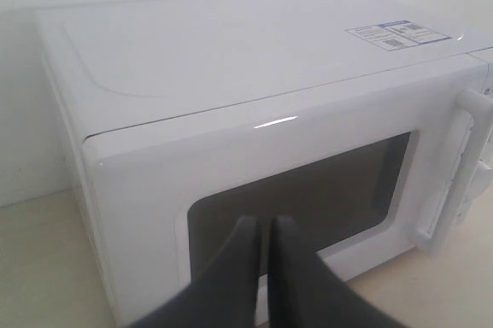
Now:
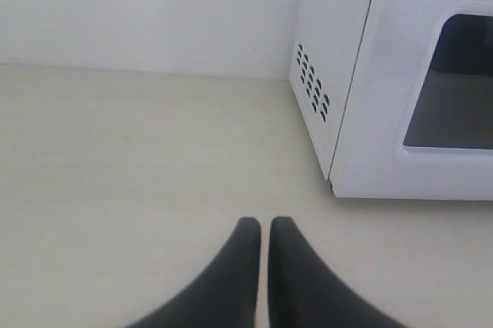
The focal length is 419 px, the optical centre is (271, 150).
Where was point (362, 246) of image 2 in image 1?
out of view
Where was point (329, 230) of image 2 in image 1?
out of view
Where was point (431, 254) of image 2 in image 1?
out of view
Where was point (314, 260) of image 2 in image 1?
on the gripper
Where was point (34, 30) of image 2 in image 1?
out of view
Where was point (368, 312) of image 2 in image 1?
on the gripper
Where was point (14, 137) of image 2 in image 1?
out of view
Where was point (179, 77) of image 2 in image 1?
out of view
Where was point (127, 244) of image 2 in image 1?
out of view
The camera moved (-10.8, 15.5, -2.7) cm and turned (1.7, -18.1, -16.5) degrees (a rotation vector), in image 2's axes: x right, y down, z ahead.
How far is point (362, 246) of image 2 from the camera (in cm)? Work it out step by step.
In image 1: out of view, so can't triangulate
Depth: about 36.9 cm
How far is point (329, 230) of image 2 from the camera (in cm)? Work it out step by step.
In image 1: out of view, so can't triangulate
Depth: about 38.4 cm
